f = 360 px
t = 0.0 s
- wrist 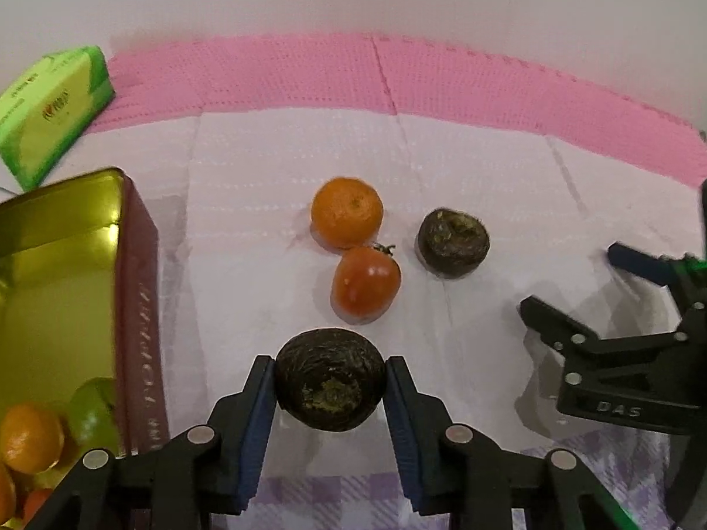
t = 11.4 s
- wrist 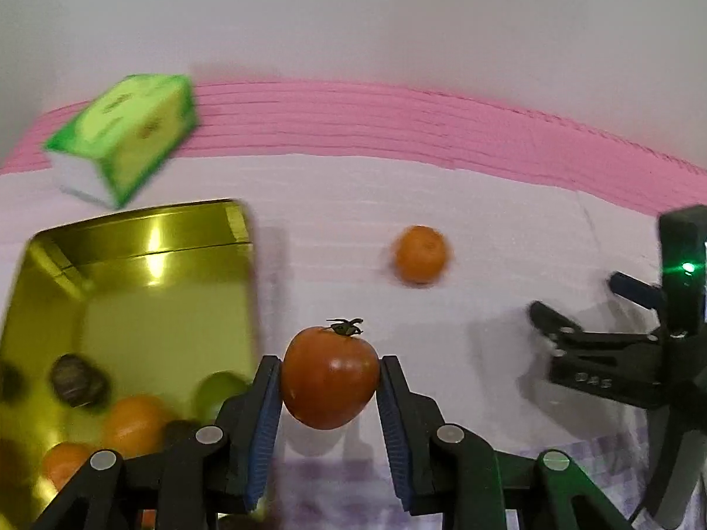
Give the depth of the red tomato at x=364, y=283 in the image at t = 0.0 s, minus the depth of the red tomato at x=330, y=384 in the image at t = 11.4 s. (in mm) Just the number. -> 60
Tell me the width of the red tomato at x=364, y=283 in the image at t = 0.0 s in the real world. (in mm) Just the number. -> 30
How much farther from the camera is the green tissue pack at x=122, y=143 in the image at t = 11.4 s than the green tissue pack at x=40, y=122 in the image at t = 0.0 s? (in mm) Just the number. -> 54
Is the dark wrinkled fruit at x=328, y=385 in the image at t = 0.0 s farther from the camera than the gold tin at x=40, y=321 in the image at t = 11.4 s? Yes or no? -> no
